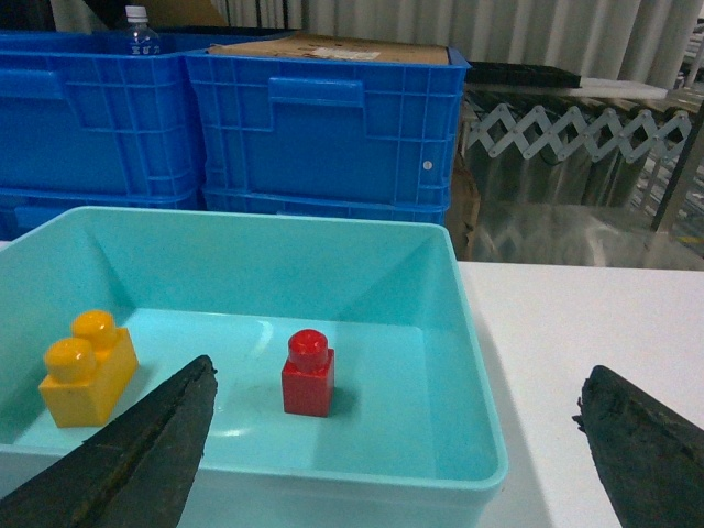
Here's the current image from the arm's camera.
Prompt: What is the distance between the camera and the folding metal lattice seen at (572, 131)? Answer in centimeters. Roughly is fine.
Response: approximately 126 cm

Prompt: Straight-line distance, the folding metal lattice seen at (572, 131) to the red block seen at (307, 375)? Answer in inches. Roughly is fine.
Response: approximately 50 in

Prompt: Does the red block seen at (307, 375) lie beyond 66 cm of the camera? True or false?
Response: false

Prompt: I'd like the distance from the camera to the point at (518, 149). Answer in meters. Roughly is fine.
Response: approximately 1.27 m

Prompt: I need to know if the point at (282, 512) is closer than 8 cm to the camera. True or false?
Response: false

